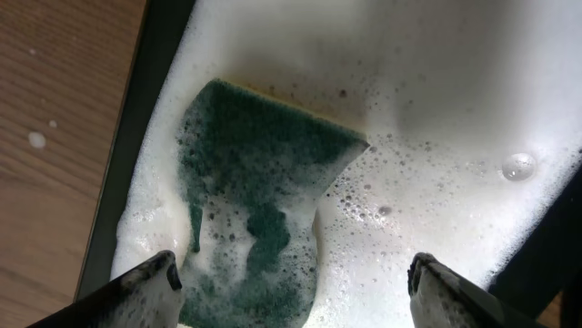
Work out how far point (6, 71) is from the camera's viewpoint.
14.6 cm
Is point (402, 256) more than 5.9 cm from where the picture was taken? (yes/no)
yes
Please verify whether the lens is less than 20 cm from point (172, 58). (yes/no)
yes
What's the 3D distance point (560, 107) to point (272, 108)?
12.1 cm
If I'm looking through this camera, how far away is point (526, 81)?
12.1 cm
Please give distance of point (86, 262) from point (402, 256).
18.1 cm
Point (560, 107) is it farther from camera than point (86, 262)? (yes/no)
no
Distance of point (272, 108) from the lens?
12.0 cm
